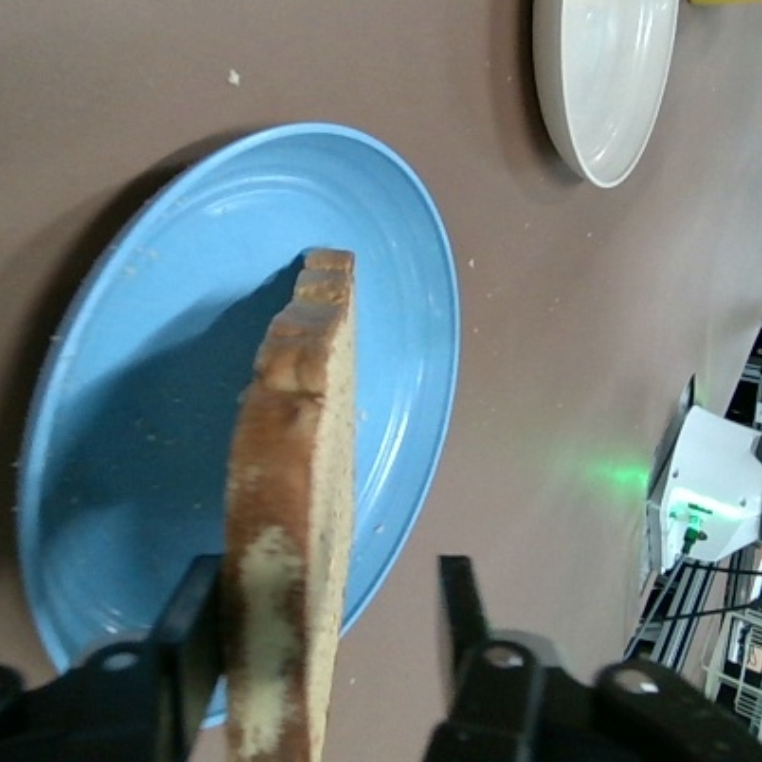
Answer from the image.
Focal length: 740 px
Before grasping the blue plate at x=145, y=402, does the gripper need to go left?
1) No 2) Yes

2

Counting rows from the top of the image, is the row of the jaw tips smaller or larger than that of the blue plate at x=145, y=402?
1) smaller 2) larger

2

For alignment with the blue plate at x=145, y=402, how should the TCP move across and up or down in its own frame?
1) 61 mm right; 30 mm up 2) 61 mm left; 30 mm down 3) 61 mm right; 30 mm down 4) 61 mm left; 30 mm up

4

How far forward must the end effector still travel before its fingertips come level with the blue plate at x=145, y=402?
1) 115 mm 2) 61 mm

2

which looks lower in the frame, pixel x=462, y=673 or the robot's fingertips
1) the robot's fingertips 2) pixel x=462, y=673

2

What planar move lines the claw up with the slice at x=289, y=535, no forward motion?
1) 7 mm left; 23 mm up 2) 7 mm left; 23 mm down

1

